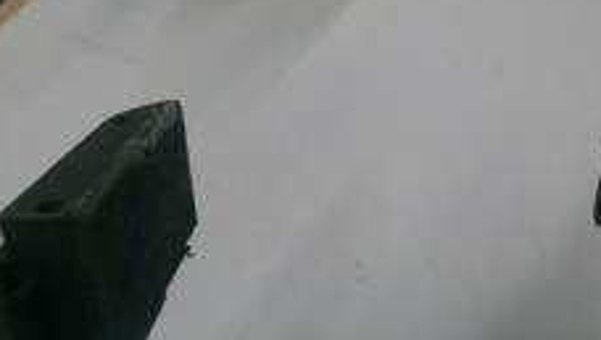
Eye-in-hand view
Which has the larger distance to the camera, the spot at 407,80 or the spot at 586,75?
=> The spot at 407,80 is more distant.
Range to the spot at 531,193?
=> About 14 centimeters from the camera.
Which of these two is further from the camera: the spot at 594,330, the spot at 581,40?
=> The farther one is the spot at 581,40.
Depth reading at the spot at 249,69?
=> It's roughly 23 centimeters from the lens.
Compute the depth of the spot at 77,106 in camera coordinates.
=> About 27 centimeters from the camera.
